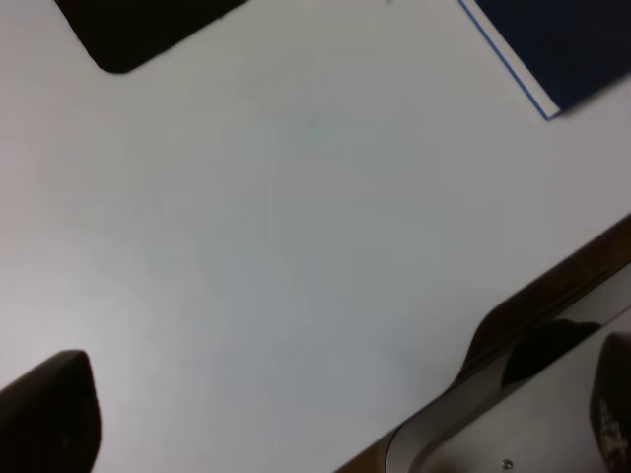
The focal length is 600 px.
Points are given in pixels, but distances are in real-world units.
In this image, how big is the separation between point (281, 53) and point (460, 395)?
254mm

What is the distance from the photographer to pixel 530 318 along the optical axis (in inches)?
15.43

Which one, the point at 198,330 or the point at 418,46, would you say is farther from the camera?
the point at 418,46

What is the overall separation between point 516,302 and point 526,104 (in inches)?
5.27

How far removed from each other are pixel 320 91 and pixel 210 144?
0.083 m

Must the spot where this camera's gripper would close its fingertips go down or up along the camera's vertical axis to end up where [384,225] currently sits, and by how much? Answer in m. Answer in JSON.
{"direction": "up", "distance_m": 0.040}

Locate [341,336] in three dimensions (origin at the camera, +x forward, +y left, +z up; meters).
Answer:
(0.383, -0.013, -0.062)

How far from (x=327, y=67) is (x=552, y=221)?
7.18 inches

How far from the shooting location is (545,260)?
1.290 ft

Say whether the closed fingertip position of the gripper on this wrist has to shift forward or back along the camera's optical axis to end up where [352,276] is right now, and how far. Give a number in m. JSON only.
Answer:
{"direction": "forward", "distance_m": 0.265}

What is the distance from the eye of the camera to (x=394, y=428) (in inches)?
14.65

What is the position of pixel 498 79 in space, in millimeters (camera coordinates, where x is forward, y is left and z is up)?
(411, -121, 110)

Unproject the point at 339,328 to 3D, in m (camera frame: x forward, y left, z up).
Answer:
(0.384, -0.012, -0.057)

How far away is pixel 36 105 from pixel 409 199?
255 mm

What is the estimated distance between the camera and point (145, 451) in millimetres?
111

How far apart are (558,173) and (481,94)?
7.4 cm

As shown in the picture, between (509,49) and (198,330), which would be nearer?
(198,330)

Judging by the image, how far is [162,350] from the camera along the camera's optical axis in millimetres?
379

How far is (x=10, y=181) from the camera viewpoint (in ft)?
1.289

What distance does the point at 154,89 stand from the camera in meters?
0.404

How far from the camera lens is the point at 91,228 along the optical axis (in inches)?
15.33

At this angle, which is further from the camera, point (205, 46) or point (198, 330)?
point (205, 46)

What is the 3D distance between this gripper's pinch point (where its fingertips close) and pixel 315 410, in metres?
0.264

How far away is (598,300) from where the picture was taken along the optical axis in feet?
1.310

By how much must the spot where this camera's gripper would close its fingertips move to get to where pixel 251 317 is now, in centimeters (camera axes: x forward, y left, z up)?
(26.0, 4.8, -2.0)
